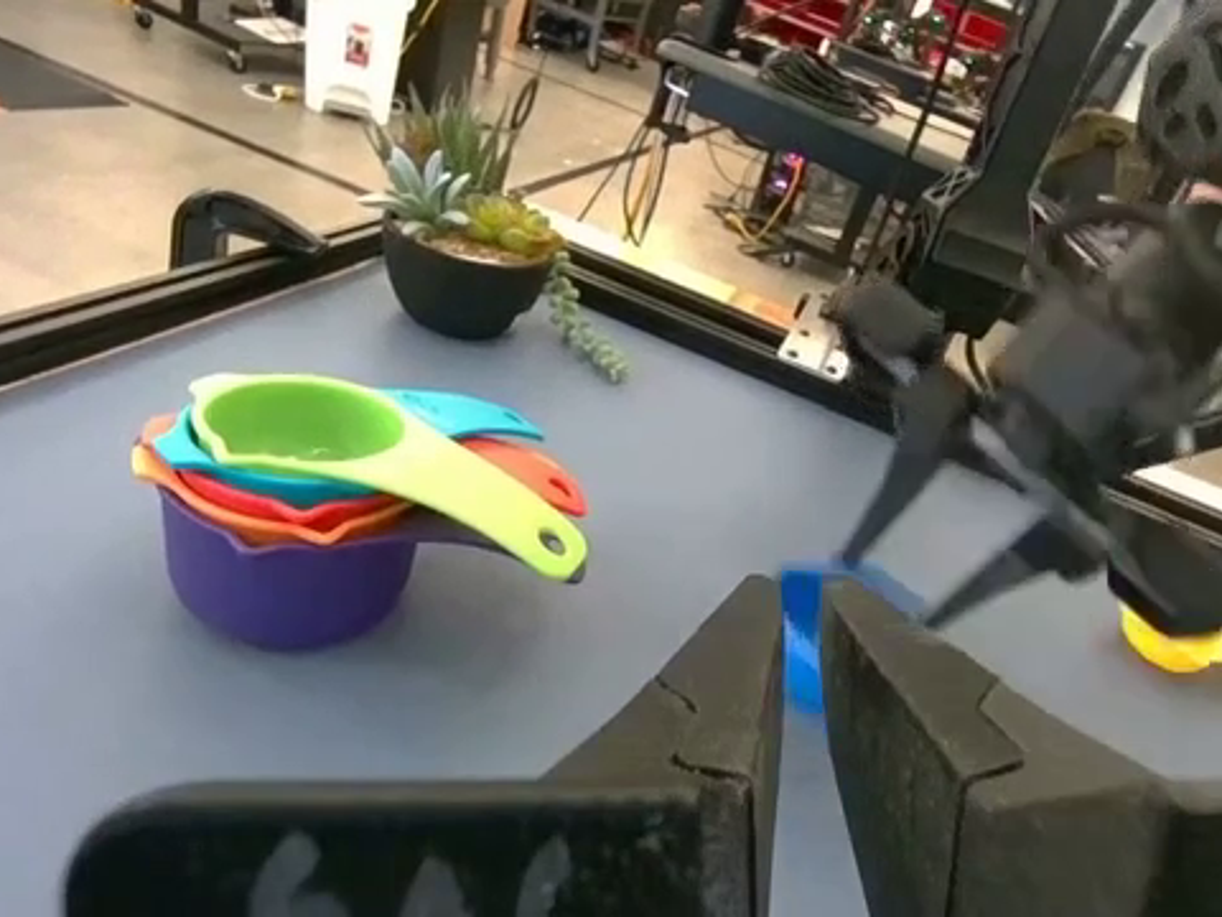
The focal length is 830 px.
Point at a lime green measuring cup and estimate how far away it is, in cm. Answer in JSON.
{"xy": [294, 424], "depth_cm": 27.4}
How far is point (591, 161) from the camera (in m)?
4.011
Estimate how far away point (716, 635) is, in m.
0.085
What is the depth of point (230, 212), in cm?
48.4
